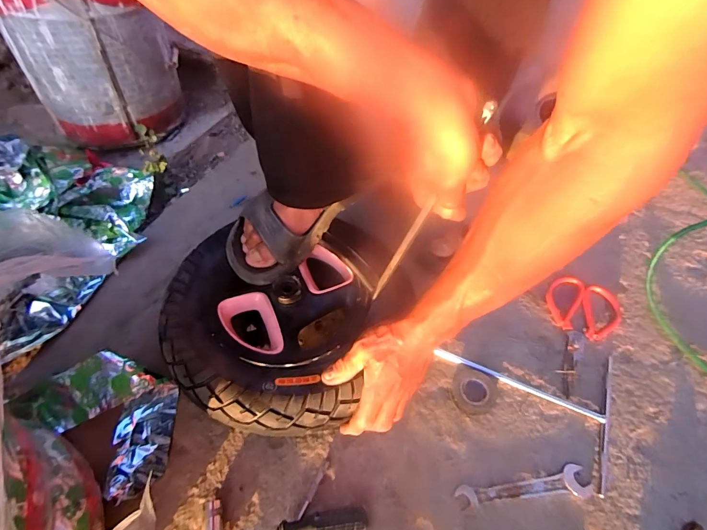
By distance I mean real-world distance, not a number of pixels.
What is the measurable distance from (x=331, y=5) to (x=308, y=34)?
2.4 cm

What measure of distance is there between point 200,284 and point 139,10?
0.55 m

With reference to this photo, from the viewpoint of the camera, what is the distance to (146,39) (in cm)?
72.6

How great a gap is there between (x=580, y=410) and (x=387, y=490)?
0.899ft

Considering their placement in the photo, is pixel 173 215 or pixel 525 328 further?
pixel 173 215

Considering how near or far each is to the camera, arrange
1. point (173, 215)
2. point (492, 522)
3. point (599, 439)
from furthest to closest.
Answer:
point (173, 215)
point (599, 439)
point (492, 522)

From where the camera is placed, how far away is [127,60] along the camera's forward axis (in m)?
0.70

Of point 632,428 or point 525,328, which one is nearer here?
point 632,428

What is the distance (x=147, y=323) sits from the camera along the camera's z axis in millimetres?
573

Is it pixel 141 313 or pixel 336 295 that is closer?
pixel 336 295

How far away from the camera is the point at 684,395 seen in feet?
1.70

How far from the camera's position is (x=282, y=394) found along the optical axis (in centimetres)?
42.6

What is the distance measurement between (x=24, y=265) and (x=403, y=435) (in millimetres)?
428

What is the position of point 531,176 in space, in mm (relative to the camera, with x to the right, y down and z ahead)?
(124, -62, 270)

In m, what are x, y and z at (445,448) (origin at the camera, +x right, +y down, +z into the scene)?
(0.114, 0.229, 0.474)

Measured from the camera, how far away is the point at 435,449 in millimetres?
472

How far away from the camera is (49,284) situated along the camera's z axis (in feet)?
2.06

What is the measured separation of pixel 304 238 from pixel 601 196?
14.32 inches

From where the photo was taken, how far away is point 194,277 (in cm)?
52.2

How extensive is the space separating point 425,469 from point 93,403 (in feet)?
1.38

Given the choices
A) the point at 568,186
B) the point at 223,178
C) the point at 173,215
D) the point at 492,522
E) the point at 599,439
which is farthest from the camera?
the point at 223,178

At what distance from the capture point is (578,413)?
50.2cm

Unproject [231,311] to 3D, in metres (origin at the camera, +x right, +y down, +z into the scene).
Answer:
(-0.161, 0.062, 0.499)
